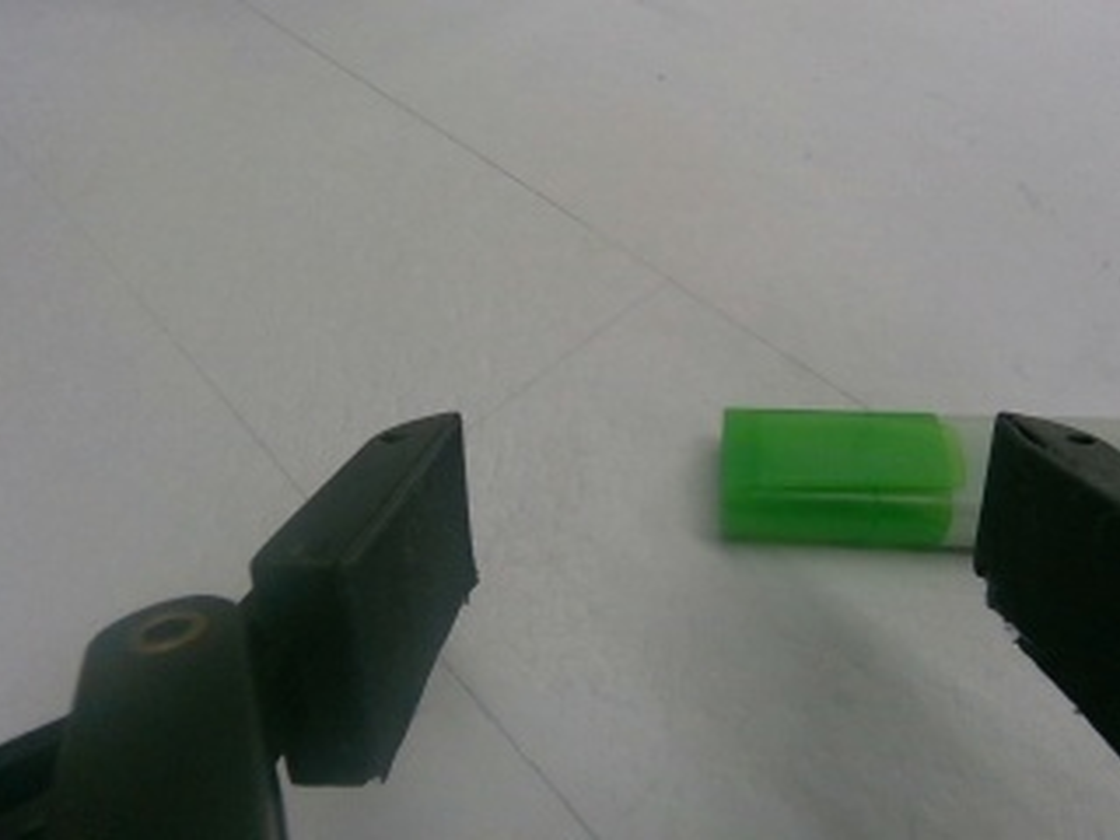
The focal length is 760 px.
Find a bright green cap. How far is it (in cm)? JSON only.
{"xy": [834, 477], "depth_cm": 13.6}
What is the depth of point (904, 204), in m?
0.200
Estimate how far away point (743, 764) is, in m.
0.121
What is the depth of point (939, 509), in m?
0.133
